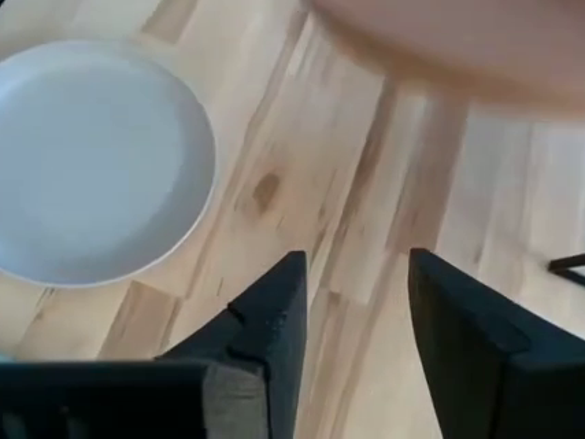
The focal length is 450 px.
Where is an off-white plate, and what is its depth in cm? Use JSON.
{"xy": [77, 150], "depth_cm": 33.6}
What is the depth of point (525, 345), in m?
0.063
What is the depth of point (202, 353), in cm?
6.0
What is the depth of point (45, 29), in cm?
35.5
